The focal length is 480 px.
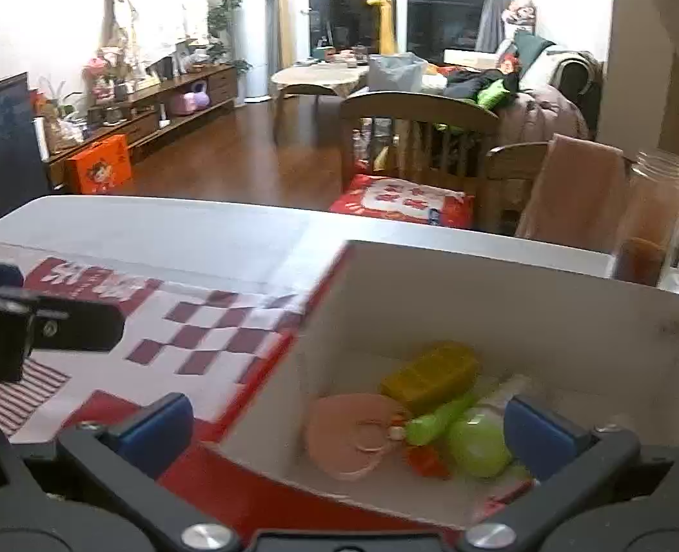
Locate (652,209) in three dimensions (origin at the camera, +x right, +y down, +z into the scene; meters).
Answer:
(0.281, -0.062, 0.365)

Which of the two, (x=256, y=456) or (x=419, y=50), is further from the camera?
(x=419, y=50)

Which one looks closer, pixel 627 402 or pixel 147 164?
pixel 627 402

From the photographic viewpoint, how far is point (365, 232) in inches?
23.83

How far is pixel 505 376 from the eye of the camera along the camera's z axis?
0.367m

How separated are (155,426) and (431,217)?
1027mm

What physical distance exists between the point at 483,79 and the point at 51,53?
8.598 feet

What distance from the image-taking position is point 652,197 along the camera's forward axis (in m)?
0.362

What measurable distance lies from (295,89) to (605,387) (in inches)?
128.82

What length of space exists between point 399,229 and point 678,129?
1759 mm

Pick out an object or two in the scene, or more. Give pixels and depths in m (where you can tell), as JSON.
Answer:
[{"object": "green bottle", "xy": [431, 423], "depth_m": 0.284}, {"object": "glass jar", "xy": [653, 214]}, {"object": "pink disc", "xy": [351, 439], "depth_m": 0.306}, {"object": "yellow block", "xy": [431, 373], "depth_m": 0.338}]

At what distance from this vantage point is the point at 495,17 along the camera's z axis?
3.923m

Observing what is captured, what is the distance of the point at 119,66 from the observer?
9.921 ft

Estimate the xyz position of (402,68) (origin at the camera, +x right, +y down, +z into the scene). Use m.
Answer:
(0.314, -1.062, 2.295)

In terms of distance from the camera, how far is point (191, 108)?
368.1 cm

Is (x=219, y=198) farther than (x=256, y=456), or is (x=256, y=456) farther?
(x=219, y=198)

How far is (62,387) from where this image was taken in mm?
371

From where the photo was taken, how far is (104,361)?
1.321ft
